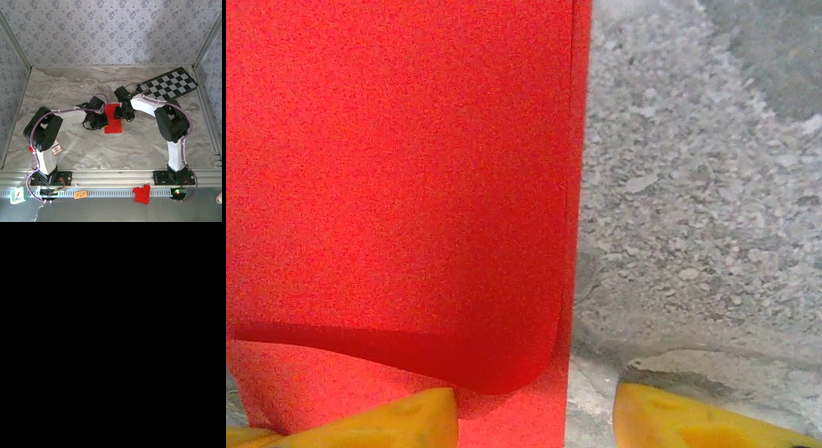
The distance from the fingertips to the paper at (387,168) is 6.3 cm.
